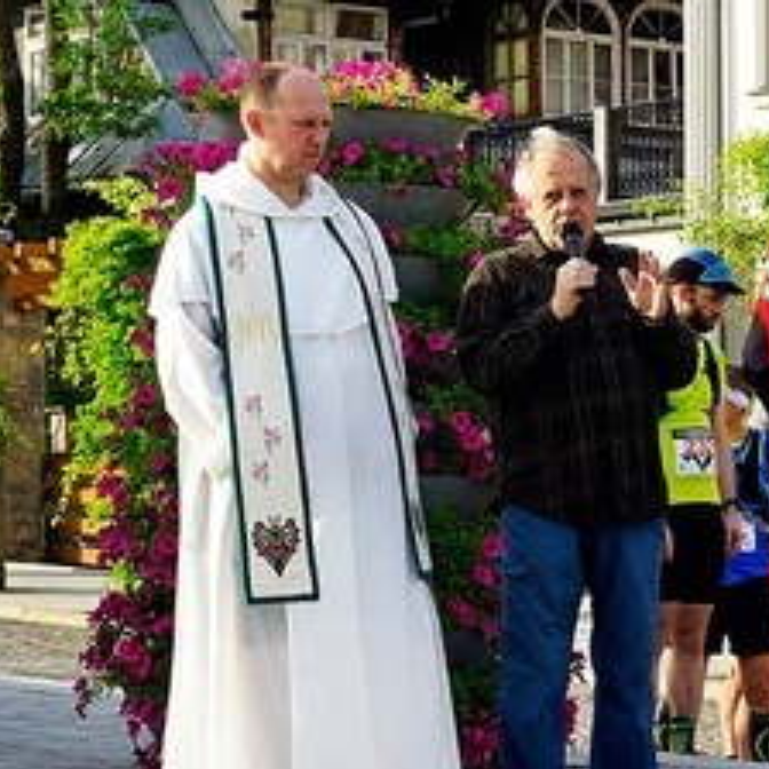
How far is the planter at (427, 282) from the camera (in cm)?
1174.2
